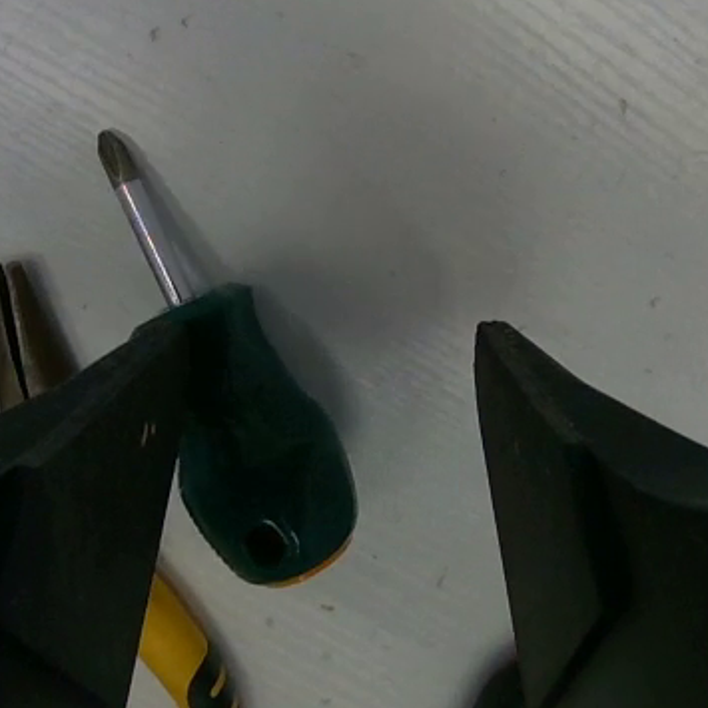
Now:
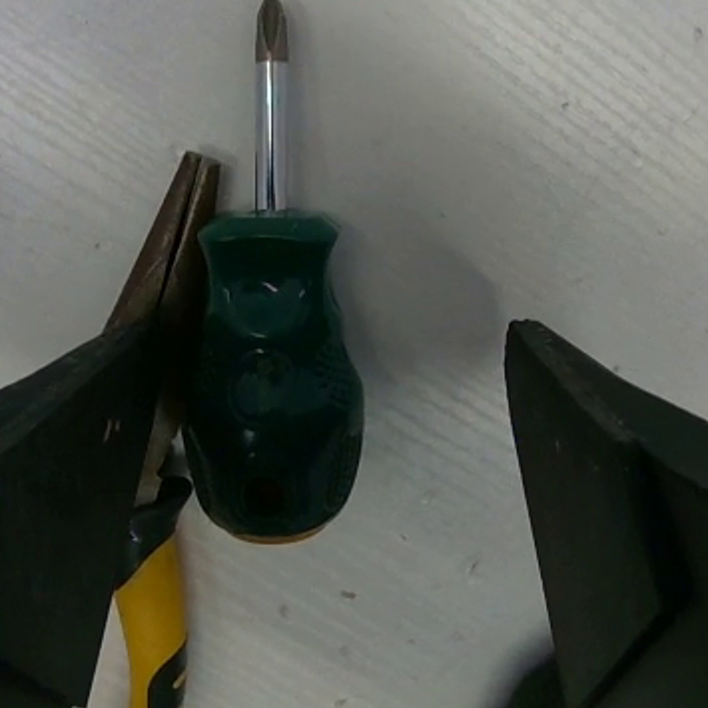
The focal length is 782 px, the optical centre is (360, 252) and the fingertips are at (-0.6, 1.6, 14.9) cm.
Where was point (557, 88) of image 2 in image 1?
[493, 158]
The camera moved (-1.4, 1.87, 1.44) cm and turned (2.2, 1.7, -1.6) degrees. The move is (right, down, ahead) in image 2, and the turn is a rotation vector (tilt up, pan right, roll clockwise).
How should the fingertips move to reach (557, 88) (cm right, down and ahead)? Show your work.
Same point in image 1: (493, 158)
Lens distortion: small
With the camera's turn undone = (493, 158) rotated by (-2.2, -1.7, 1.6) degrees = (471, 192)
Parallax in y = 192 - 88 = 104 px
Pixels from centre = 192 - 252 = -60 px
Depth = (focal length · move down - pixels from centre · move ahead) / parallax = (782 · 1.87 - (-60) · 1.44) / 104 = (1462.34 - (-86.4)) / 104 = 1548.74 / 104 = 14.9 cm
Right of the camera = (x - centre x) · depth / focal length = (557 - 360) · 14.9 / 782 = 3.8 cm
Down from the camera = (y - centre y) · depth / focal length = (88 - 252) · 14.9 / 782 = -3.1 cm
From the fingertips = (right, down, depth) - fingertips = (3.8, -3.1, 14.9) - (-0.6, 1.6, 14.9) = (4.4, -4.7, 0.0) cm
If I closed now, would that point be between the fingertips? no
